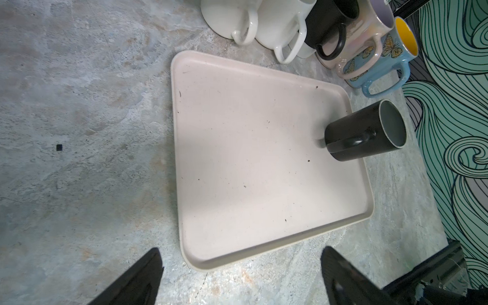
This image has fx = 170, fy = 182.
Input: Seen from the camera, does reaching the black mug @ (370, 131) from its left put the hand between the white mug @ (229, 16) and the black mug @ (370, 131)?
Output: yes
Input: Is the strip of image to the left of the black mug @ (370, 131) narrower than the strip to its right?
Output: no
